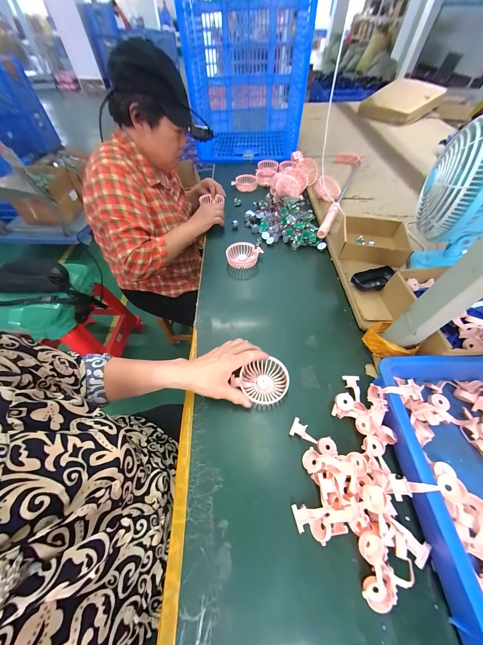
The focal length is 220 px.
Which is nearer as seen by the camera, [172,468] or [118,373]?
[118,373]

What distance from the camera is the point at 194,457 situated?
1.168 feet

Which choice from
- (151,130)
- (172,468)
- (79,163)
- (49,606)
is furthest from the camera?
(79,163)

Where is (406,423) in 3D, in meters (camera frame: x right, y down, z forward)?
(0.258, 0.158, 0.339)

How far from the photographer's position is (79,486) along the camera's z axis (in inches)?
8.19

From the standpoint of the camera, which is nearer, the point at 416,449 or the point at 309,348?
the point at 416,449

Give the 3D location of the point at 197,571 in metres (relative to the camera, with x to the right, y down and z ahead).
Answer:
(-0.058, 0.326, 0.283)

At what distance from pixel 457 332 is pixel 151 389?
570 mm

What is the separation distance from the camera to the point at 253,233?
0.705m

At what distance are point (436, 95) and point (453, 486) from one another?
1831 mm

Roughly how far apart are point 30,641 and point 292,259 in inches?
27.74

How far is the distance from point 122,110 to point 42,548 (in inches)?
35.37

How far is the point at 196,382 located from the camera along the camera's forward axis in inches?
13.79

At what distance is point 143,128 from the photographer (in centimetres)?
58.4

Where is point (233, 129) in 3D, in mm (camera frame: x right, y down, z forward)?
(-45, -1046, 1171)

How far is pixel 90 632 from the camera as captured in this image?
18.7 cm

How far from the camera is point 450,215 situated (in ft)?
1.286

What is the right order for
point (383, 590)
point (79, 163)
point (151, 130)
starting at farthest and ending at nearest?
point (79, 163) > point (151, 130) > point (383, 590)

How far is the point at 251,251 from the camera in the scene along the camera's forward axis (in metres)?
0.624

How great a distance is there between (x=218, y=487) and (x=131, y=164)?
31.57 inches

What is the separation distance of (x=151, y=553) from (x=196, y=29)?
1.457 meters

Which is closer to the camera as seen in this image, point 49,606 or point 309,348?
point 49,606

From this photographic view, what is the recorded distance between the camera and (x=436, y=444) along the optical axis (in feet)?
1.135
